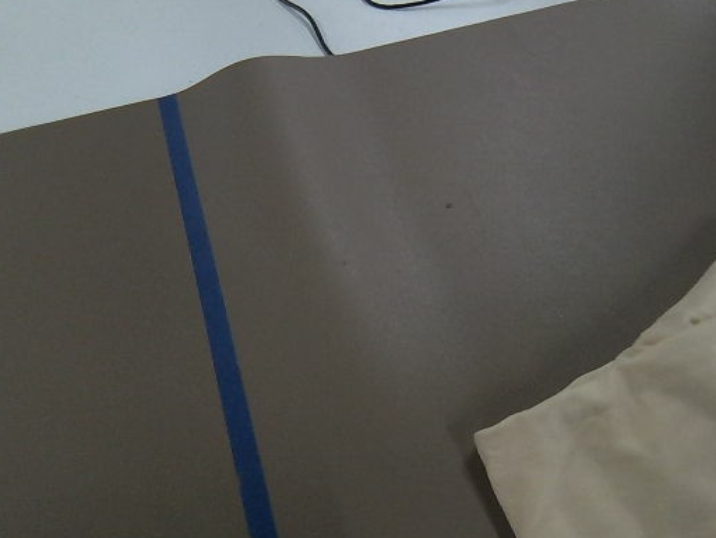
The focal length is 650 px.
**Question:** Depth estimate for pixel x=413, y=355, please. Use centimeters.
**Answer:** Maybe 27.8 cm.

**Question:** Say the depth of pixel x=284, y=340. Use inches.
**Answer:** The camera is 11.2 in from pixel x=284, y=340.

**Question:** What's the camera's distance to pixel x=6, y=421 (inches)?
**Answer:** 10.7 in from the camera.

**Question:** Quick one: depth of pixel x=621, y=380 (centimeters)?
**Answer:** Roughly 26.7 cm.

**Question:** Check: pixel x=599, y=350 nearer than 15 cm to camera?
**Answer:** No

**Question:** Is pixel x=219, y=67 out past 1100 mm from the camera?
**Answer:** No

